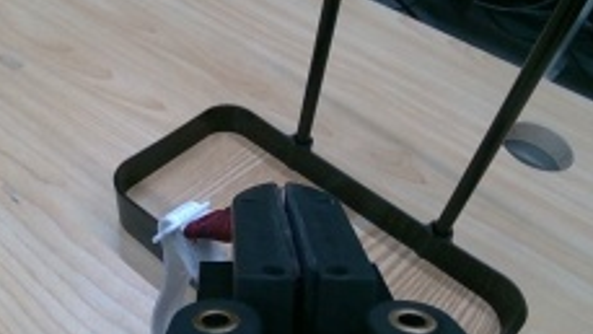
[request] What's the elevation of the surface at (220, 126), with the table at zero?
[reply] roughly 1.7 centimeters
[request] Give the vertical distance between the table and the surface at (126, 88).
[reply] roughly 0.0 centimeters
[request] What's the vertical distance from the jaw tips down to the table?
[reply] roughly 15.5 centimeters
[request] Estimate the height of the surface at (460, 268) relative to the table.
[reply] roughly 2.0 centimeters
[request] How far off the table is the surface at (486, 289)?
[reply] roughly 1.8 centimeters
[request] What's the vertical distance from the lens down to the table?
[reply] roughly 24.4 centimeters
